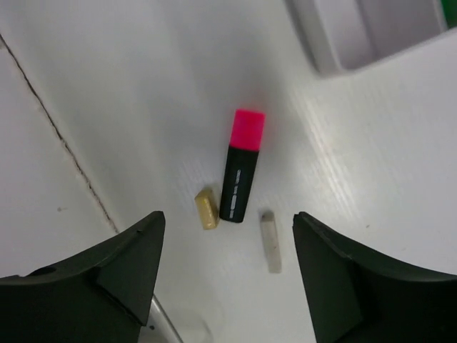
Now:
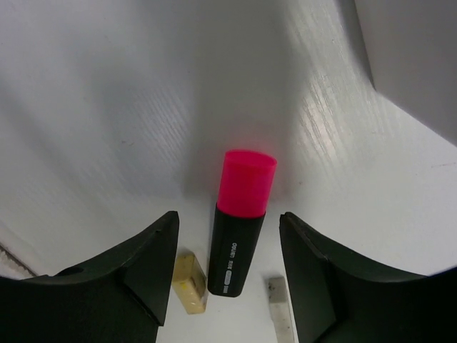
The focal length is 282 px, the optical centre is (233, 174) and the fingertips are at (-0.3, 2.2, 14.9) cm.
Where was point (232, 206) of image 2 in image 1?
[239, 141]
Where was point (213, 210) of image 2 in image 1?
[226, 152]
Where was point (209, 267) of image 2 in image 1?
[221, 199]
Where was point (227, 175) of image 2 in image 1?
[237, 121]
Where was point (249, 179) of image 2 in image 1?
[249, 121]
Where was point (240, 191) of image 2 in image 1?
[244, 130]
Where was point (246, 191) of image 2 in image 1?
[248, 130]
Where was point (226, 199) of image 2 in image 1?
[235, 137]
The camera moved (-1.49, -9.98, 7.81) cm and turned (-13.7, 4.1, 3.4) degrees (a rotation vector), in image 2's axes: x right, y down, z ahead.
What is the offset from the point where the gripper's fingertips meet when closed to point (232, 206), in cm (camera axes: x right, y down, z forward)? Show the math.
Match in image 1: (239, 141)
Lens distortion: small
With the camera's turn undone = (239, 141) rotated by (13.7, -4.1, -3.4) degrees = (214, 69)
Shift in y = 69 - 206 = -137 px
Pixels from centre = 69 - 174 = -105 px
Depth = (focal length * move down - pixels from centre * move ahead) / shift = (282 * (-9.98) - (-105) * 7.81) / (-137) = (-2814.36 - (-820.05)) / (-137) = -1994.31 / (-137) = 14.6 cm
Right of the camera = (x - centre x) * depth / focal length = (232 - 233) * 14.6 / 282 = -0.1 cm
Down from the camera = (y - centre y) * depth / focal length = (206 - 174) * 14.6 / 282 = 1.7 cm
Offset = (right, down, depth) - fingertips = (-0.1, 1.7, 14.6) - (-0.3, 2.2, 14.9) = (0.2, -0.5, -0.3) cm
Between the fingers? yes
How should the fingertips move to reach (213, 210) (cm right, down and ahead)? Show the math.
Match in image 1: (226, 152)
Lens distortion: small
With the camera's turn undone = (226, 152) rotated by (13.7, -4.1, -3.4) degrees = (201, 82)
Shift in y = 82 - 210 = -128 px
Pixels from centre = 82 - 174 = -92 px
Depth = (focal length * move down - pixels from centre * move ahead) / shift = (282 * (-9.98) - (-92) * 7.81) / (-128) = (-2814.36 - (-718.52)) / (-128) = -2095.84 / (-128) = 16.4 cm
Right of the camera = (x - centre x) * depth / focal length = (213 - 233) * 16.4 / 282 = -1.2 cm
Down from the camera = (y - centre y) * depth / focal length = (210 - 174) * 16.4 / 282 = 2.1 cm
Offset = (right, down, depth) - fingertips = (-1.2, 2.1, 16.4) - (-0.3, 2.2, 14.9) = (-0.9, -0.1, 1.5) cm
Between the fingers? maybe
